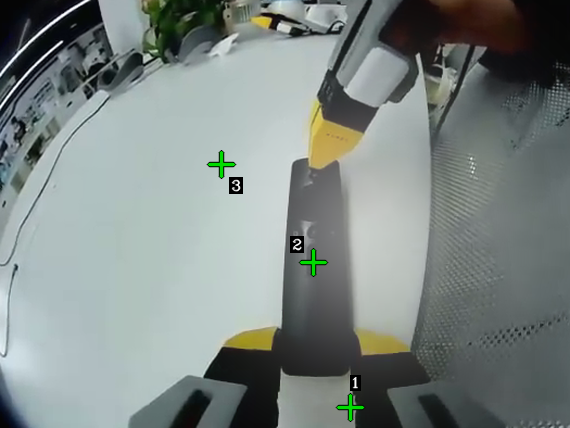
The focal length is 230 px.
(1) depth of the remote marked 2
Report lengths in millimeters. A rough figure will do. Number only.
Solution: 131
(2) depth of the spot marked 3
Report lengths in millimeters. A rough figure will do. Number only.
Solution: 208
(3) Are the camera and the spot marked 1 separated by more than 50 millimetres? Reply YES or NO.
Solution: YES
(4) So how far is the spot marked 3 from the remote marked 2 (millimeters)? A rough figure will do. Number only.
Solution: 132
